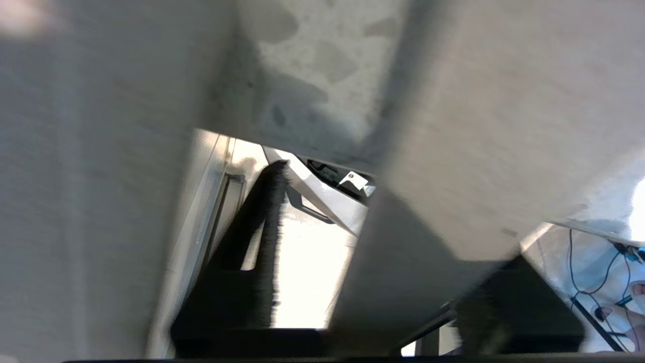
How far off is pixel <610, 300> from whoever took this picture? (Unit: feet) Roughly is fine. Leave out the unit.
5
What is the depth value of pixel <580, 288>? (Unit: feet) Roughly is fine. Leave out the unit.
5
Tell me how far into the scene pixel <603, 302> sits, measured from the camera. (Unit: feet) Roughly is fine. Leave out the unit.
5
